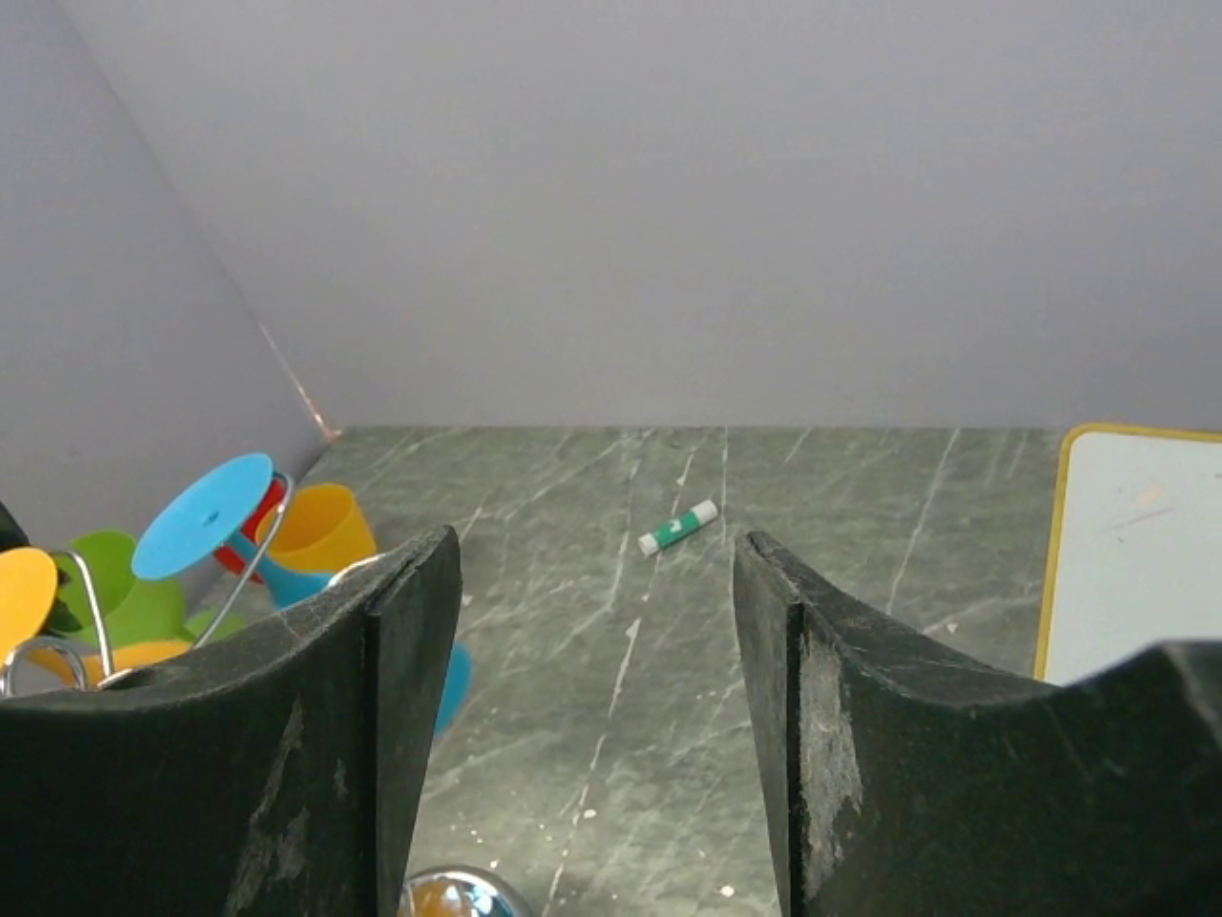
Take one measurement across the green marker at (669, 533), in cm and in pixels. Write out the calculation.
True size ≈ 8.7 cm
Edges: (640, 550), (717, 506)
Apparent size = sqrt((717 - 640)^2 + (550 - 506)^2) = 89 px
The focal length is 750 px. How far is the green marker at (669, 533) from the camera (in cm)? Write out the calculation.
Depth = focal length * true size / apparent size = 750 * 8.7 / 89 = 73.3 cm
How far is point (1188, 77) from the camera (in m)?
0.52
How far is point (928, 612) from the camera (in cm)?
61.1
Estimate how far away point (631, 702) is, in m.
0.61
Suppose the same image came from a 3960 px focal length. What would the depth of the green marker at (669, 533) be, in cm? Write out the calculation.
Depth = focal length * true size / apparent size = 3960 * 8.7 / 89 = 387.1 cm
